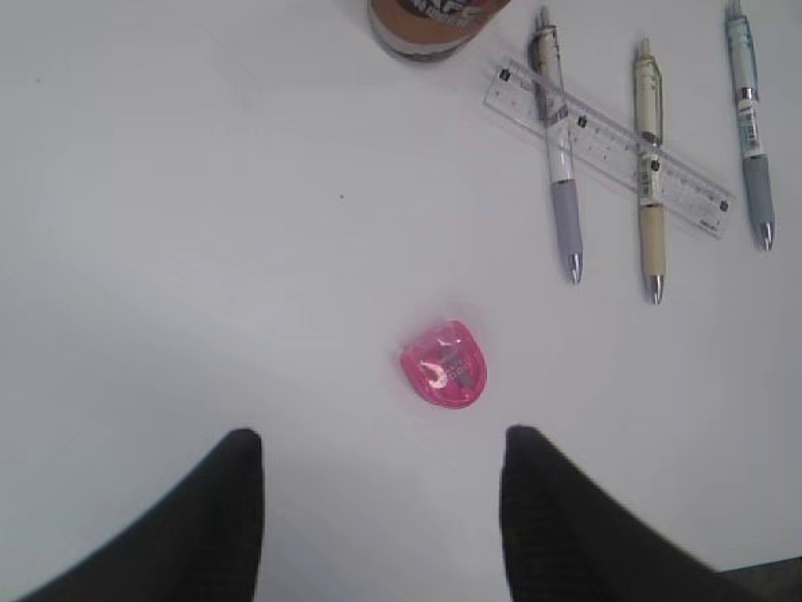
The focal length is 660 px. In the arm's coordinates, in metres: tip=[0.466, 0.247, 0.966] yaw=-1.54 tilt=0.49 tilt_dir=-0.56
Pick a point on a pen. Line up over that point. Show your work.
Pen: at (743, 66)
Where the gripper would land: (259, 380)
Gap right in the image ≈ 0.278 m
Gap up in the image ≈ 0.180 m
Image right, in the arm's axes = (cos(yaw), sin(yaw)) = (cos(-1.54), sin(-1.54)) = (0.031, -1.000)
Image up, in the arm's axes = (-sin(yaw), cos(yaw)) = (1.000, 0.031)
Move = gap right × image right + gap up × image up = 0.278 × (0.031, -1.000) + 0.180 × (1.000, 0.031) = (0.189, -0.272) m
Goal = tip + move = (0.466, 0.247) + (0.189, -0.272) = (0.655, -0.025) m
Length of the move = √(0.189² + (-0.272)²) = 0.331 m
Lined up already (within 0.02 m)? 0.331 ≥ 0.02, so no
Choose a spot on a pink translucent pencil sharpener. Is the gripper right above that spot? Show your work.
Pink translucent pencil sharpener: at (444, 362)
Where the gripper would land: (259, 380)
Gap right in the image ≈ 0.088 m
Gap up in the image ≈ 0.009 m
Image right, in the arm's axes = (cos(yaw), sin(yaw)) = (cos(-1.54), sin(-1.54)) = (0.031, -1.000)
Image up, in the arm's axes = (-sin(yaw), cos(yaw)) = (1.000, 0.031)
Move = gap right × image right + gap up × image up = 0.088 × (0.031, -1.000) + 0.009 × (1.000, 0.031) = (0.012, -0.088) m
Goal = tip + move = (0.466, 0.247) + (0.012, -0.088) = (0.478, 0.159) m
Length of the move = √(0.012² + (-0.088)²) = 0.089 m
Lined up (within 0.02 m)? 0.089 ≥ 0.02, so no
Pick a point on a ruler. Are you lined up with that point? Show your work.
Ruler: at (606, 144)
Where the gripper would land: (259, 380)
Gap right in the image ≈ 0.187 m
Gap up in the image ≈ 0.127 m
Image right, in the arm's axes = (cos(yaw), sin(yaw)) = (cos(-1.54), sin(-1.54)) = (0.031, -1.000)
Image up, in the arm's axes = (-sin(yaw), cos(yaw)) = (1.000, 0.031)
Move = gap right × image right + gap up × image up = 0.187 × (0.031, -1.000) + 0.127 × (1.000, 0.031) = (0.133, -0.183) m
Goal = tip + move = (0.466, 0.247) + (0.133, -0.183) = (0.599, 0.064) m
Length of the move = √(0.133² + (-0.183)²) = 0.226 m
Lined up (within 0.02 m)? 0.226 ≥ 0.02, so no
